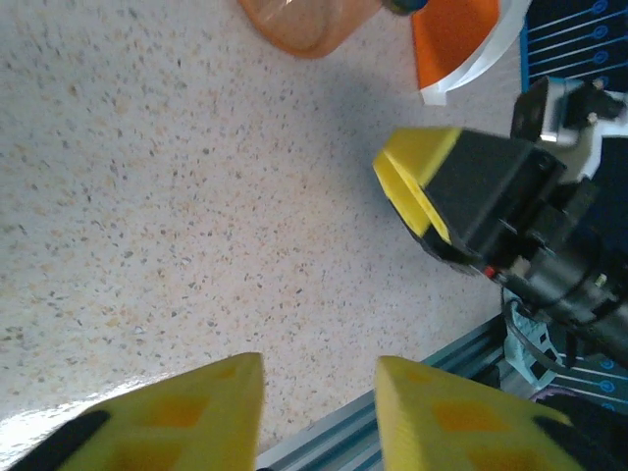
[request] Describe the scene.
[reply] A speckled, light-coloured surface fills most of the view, with a see-through container and an orange and white object near the top edge. A black and yellow robot gripper reaches in from the right, and the camera's own yellow fingers show at the bottom. Metal rails and dark blue patterned material lie beyond the surface's edge.
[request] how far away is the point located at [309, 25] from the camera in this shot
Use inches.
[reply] 10.6
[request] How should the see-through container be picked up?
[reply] Grip it gently around its sides, since it may be breakable.
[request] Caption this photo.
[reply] Two yellow-tipped grippers over a speckled surface
